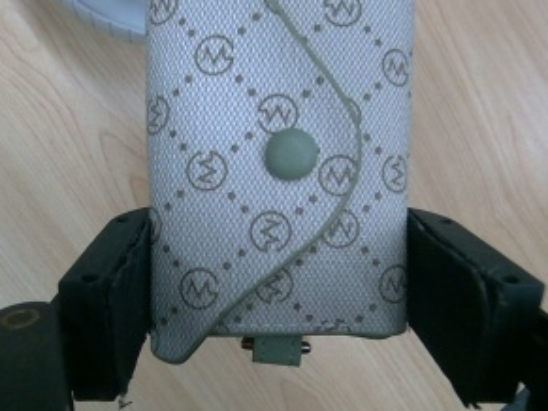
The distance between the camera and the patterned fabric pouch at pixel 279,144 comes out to 84 millimetres.
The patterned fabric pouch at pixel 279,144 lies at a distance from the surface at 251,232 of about 19 millimetres.
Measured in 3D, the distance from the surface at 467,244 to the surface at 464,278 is 10 millimetres.
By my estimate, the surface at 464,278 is 75 millimetres from the camera.
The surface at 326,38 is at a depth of 85 millimetres.
